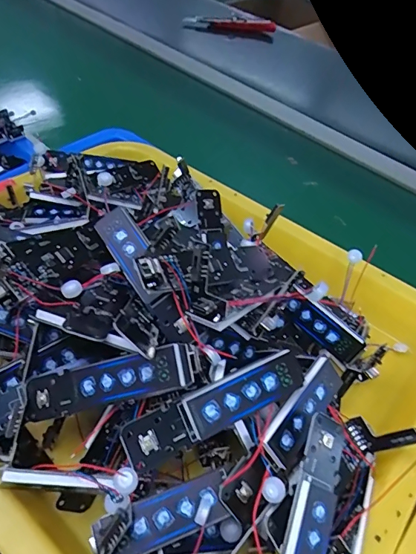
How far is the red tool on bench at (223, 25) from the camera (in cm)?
86.1
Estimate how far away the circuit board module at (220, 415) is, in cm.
17.2
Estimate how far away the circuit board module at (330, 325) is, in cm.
23.3
